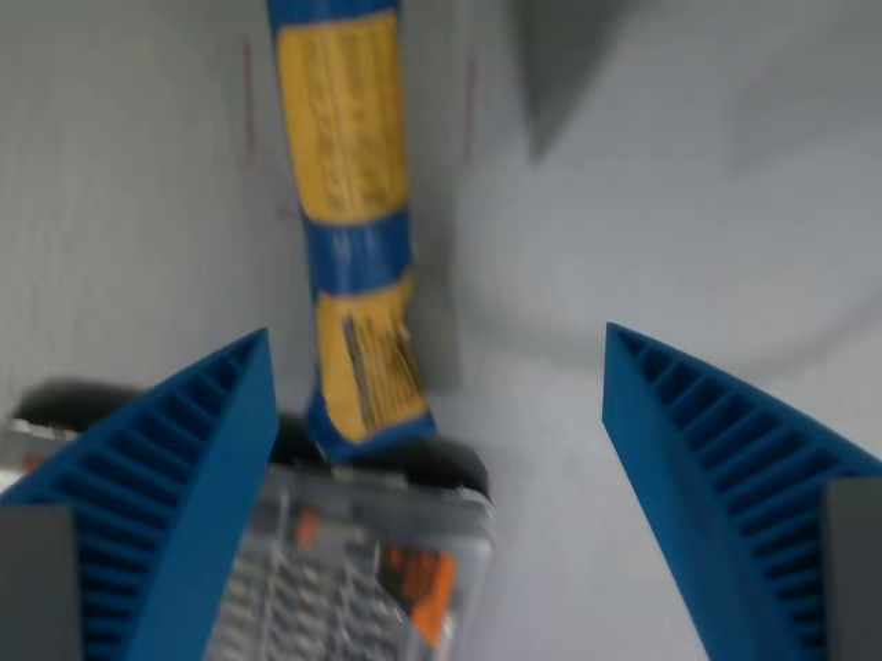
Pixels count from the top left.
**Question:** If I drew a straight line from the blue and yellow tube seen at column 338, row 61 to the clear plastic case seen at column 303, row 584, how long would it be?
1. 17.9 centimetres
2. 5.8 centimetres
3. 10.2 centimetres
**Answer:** 1

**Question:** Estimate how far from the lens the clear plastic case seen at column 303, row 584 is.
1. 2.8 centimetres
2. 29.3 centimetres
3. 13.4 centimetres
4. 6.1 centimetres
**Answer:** 2

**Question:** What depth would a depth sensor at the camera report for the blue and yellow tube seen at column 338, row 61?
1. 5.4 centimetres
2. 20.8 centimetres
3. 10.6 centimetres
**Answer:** 2

